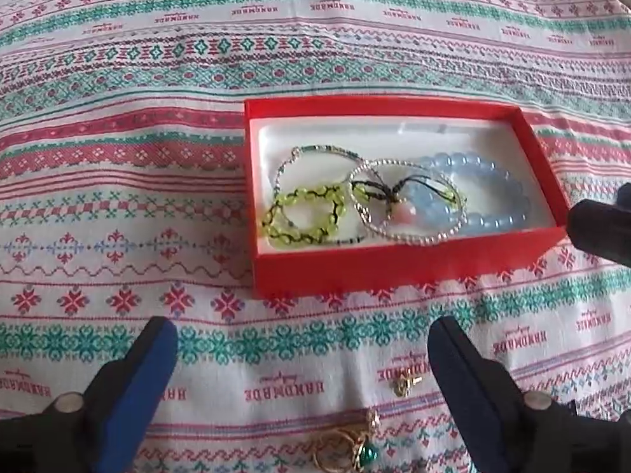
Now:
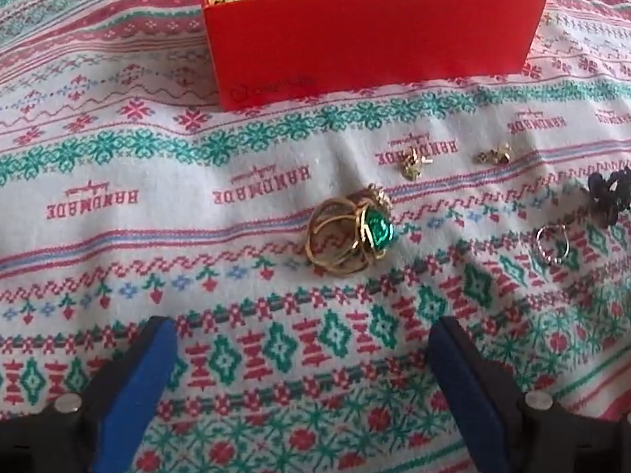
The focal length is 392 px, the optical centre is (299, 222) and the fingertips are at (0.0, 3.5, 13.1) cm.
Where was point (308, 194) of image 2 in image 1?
[319, 404]
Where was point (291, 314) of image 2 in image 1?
out of view
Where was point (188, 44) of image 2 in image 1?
[223, 189]
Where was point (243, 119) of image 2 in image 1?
[274, 319]
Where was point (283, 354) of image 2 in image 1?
out of view
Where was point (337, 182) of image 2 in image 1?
[343, 397]
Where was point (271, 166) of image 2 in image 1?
[294, 375]
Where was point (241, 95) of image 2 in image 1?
[274, 294]
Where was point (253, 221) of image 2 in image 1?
[275, 421]
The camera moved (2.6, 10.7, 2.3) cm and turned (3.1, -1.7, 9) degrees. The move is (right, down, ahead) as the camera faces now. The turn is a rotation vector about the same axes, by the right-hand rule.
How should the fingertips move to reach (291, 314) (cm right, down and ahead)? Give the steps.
In image 1: out of view, so can't triangulate
Depth by eye ≈ 12.0 cm
Right of the camera = (x - centre x) × depth / focal length = (291 - 299) × 12.0 / 392 = -0.2 cm
Down from the camera = (y - centre y) × depth / focal length = (314 - 222) × 12.0 / 392 = 2.8 cm
Offset = (right, down, depth) - fingertips = (-0.2, 2.8, 12.0) - (0.0, 3.5, 13.1) = (-0.2, -0.7, -1.1) cm
Would closing now pinch that exact spot? yes
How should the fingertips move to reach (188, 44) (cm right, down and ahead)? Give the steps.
In image 1: (223, 189)
Lens distortion: too large to triangulate
Depth by eye ≈ 21.2 cm
Right of the camera ≈ -6.7 cm
Down from the camera ≈ -10.7 cm
Offset = (right, down, depth) - fingertips = (-6.7, -10.7, 21.2) - (0.0, 3.5, 13.1) = (-6.7, -14.2, 8.1) cm
Would closing now pinch that exact spot? no
